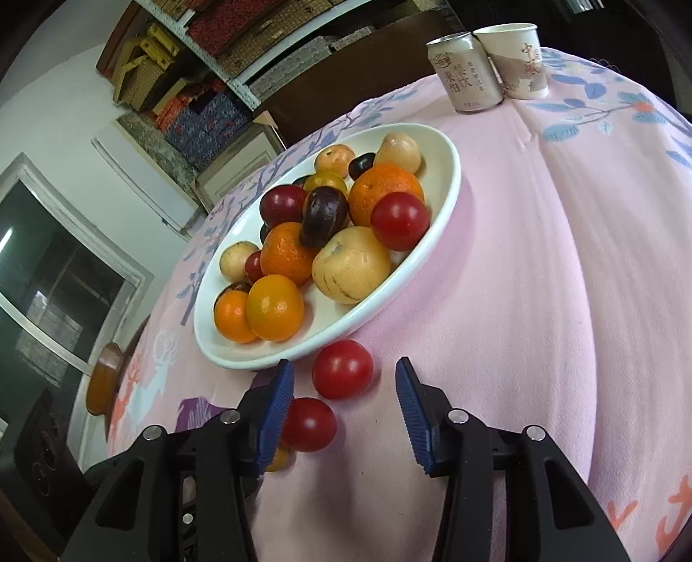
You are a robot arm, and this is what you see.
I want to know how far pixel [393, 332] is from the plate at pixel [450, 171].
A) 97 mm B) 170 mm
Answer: A) 97 mm
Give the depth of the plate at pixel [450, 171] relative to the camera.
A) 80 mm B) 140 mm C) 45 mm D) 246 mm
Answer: B) 140 mm
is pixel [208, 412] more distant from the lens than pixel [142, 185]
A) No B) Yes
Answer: A) No
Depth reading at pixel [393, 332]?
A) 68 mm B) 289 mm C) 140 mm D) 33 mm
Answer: C) 140 mm
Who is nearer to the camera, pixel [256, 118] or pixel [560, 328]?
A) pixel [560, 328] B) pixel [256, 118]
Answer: A) pixel [560, 328]
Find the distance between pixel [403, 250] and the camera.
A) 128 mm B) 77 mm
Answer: A) 128 mm
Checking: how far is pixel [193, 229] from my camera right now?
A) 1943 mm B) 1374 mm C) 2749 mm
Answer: B) 1374 mm
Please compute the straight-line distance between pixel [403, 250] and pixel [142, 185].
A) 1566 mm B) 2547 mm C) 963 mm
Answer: A) 1566 mm
